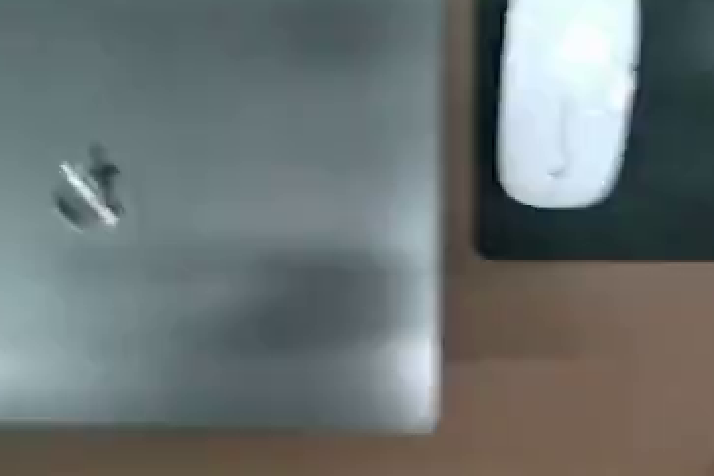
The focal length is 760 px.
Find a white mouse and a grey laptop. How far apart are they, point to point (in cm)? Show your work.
White mouse: at (571, 105), depth ~ 33.7 cm
Grey laptop: at (122, 183), depth ~ 32.6 cm
Difference across the image ~ 19.8 cm
Depth difference = 33.7 - 32.6 = 1.1 cm
Straight-line distance = sqrt(difference across the image**2 + depth difference**2) = sqrt(19.8**2 + 1.1**2) = 19.8 cm
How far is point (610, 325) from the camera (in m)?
0.408
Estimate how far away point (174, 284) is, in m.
0.330
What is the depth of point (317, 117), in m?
0.322
